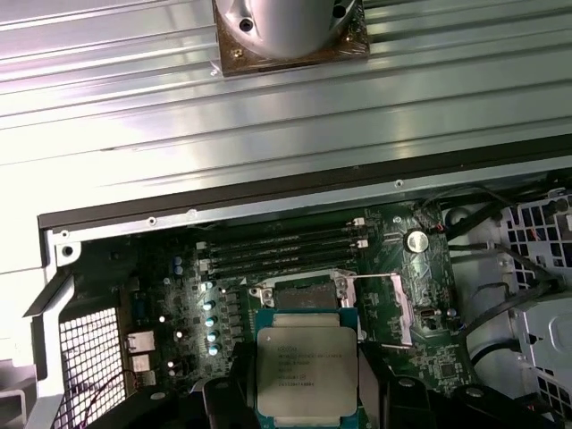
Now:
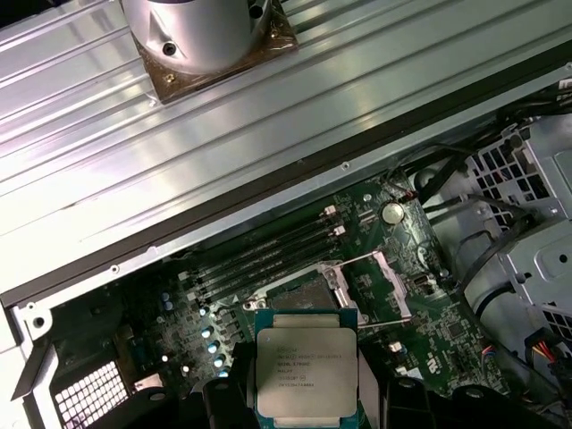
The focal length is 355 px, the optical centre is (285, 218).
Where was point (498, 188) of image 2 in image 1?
[528, 245]
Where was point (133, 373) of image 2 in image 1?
[129, 324]
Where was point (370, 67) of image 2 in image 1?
[432, 94]
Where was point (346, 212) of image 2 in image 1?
[373, 228]
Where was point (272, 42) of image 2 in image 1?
[345, 45]
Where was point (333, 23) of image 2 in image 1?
[409, 42]
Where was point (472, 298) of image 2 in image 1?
[471, 345]
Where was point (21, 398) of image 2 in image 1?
[30, 317]
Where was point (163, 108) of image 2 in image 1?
[222, 80]
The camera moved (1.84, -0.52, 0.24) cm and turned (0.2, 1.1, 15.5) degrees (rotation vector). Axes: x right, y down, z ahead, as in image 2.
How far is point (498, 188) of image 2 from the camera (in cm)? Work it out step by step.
In image 1: (528, 245)
Lens distortion: small
Corrected for the turn = (528, 245) rotated by (-0.2, -1.1, -15.5) degrees = (517, 182)
Disparity in x = 517 - 498 = 19 px
Pixels from centre = 517 - 285 = 232 px
Depth = (focal length × move right - pixels from centre × move ahead) / disparity = (355 × 1.84 - 232 × 0.24) / 19 = (653.2 - 55.68) / 19 = 597.52 / 19 = 31.4 cm
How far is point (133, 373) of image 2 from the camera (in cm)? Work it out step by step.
In image 1: (129, 324)
Lens distortion: small
Corrected for the turn = (129, 324) rotated by (-0.2, -1.1, -15.5) degrees = (155, 365)
Disparity in x = 155 - 133 = 22 px
Pixels from centre = 155 - 285 = -130 px
Depth = (focal length × move right - pixels from centre × move ahead) / disparity = (355 × 1.84 - (-130) × 0.24) / 22 = (653.2 - (-31.2)) / 22 = 684.4 / 22 = 31.1 cm
